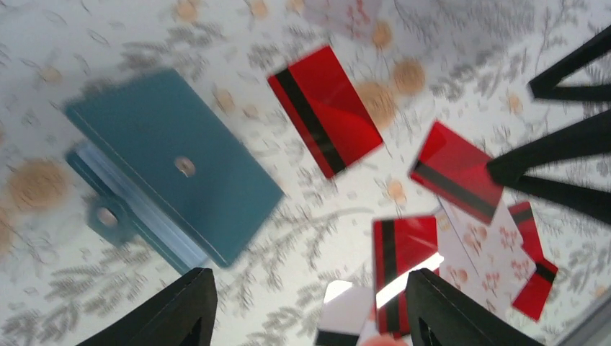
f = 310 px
Q: The floral table cover located at (x=79, y=45) remains still. In the picture, must the teal card holder located at (x=189, y=194) travel down or up to get to it?
A: up
Q: From what you can see, is the red card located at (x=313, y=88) narrow enough to fit between fingers opened to 0.036 m? (yes/no)
A: no
Q: Which direction, right or left, would a robot push the red card to get it to the teal card holder located at (x=189, y=194)?
A: left
Q: Which way must the red card move to reach the floral table cover located at (x=79, y=45), left or right?
A: left
Q: To get the teal card holder located at (x=189, y=194) to the red card, which way does it have to go in the frame: down or up?
A: up
Q: Is the teal card holder located at (x=189, y=194) narrow enough for a 0.042 m grip? (yes/no)
A: no
